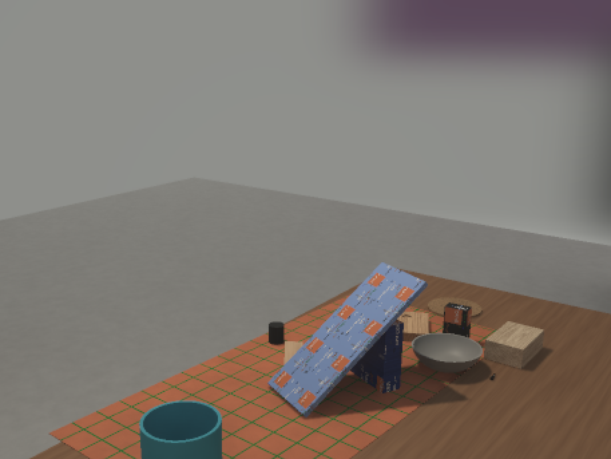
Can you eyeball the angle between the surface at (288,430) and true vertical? Approximately 90 deg
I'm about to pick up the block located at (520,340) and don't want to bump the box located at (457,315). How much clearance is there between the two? Approximately 4 centimeters
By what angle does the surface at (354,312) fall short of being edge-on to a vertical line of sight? Approximately 52 deg
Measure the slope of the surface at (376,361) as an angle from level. Approximately 90 deg
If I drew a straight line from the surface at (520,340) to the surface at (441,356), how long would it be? Approximately 12 centimeters
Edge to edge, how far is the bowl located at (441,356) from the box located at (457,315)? Approximately 3 centimeters
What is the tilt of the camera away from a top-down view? Approximately 75 deg
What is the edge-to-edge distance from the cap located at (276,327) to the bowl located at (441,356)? Approximately 21 centimeters
